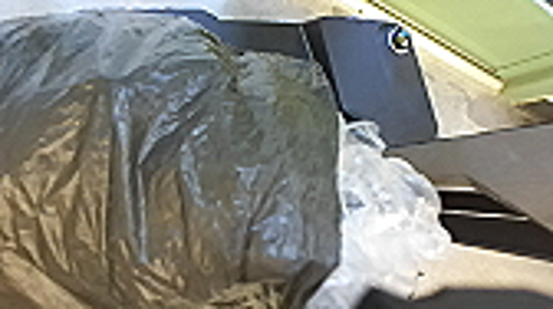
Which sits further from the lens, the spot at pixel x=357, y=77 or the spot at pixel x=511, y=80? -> Between the spot at pixel x=511, y=80 and the spot at pixel x=357, y=77, the object deeper in the scene is the spot at pixel x=511, y=80.
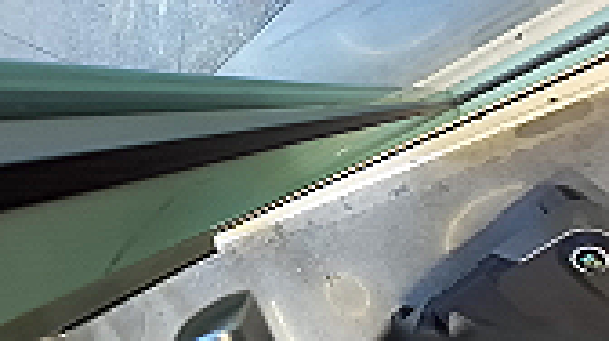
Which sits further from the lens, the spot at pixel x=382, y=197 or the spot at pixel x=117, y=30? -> Between the spot at pixel x=117, y=30 and the spot at pixel x=382, y=197, the object deeper in the scene is the spot at pixel x=117, y=30.
